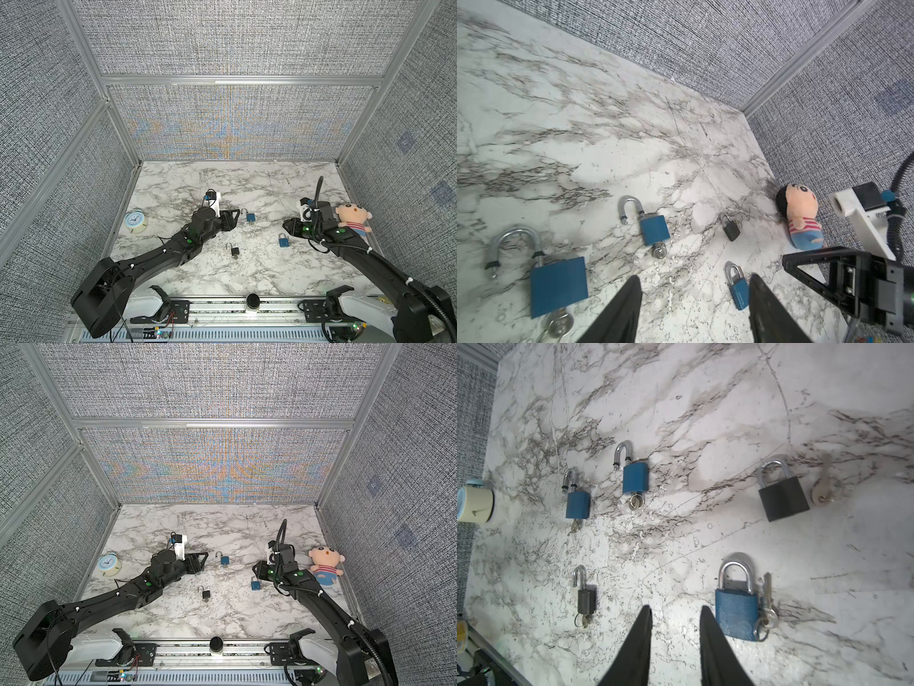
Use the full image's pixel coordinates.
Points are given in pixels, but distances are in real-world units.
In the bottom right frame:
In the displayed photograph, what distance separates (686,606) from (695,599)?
1.4 centimetres

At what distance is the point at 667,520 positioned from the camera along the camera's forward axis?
0.227m

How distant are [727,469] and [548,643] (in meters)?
0.382

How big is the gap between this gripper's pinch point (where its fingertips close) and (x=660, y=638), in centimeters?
15.1

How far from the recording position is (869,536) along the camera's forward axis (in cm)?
14.7

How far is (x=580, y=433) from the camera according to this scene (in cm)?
32.1

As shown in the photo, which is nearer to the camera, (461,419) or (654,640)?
(654,640)

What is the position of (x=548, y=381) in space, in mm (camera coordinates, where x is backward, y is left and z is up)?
(-392, 299, 270)

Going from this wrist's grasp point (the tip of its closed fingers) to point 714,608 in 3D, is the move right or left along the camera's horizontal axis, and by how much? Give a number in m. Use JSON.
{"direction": "right", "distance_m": 0.034}

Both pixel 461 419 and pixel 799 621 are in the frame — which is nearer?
pixel 799 621

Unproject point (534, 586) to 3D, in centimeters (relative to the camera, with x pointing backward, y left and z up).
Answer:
(-34.8, 28.3, -12.7)

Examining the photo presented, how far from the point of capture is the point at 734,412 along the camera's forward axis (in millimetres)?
199

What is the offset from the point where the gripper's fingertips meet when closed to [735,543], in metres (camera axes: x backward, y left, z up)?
(-0.094, -0.054, 0.021)

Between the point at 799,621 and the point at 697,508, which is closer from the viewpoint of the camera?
the point at 799,621

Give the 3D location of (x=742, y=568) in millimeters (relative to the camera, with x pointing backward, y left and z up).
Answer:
(-176, -51, -46)

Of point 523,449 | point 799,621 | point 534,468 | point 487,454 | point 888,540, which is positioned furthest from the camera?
point 487,454

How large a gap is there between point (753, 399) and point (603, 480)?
22.1cm

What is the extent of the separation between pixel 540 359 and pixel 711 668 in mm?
627

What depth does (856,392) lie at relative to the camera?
0.511ft

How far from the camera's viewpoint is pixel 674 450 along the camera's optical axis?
23.0 centimetres

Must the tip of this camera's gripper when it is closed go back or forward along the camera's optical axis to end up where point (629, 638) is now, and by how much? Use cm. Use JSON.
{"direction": "back", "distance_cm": 2.4}

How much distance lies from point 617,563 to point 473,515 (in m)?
0.461

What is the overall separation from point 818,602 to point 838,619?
1.4 cm

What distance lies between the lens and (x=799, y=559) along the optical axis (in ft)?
0.544

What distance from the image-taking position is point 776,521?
0.175m

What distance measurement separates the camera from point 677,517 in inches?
8.71

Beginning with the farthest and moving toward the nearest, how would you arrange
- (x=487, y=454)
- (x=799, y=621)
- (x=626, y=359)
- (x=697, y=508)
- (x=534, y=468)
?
(x=487, y=454)
(x=534, y=468)
(x=626, y=359)
(x=697, y=508)
(x=799, y=621)
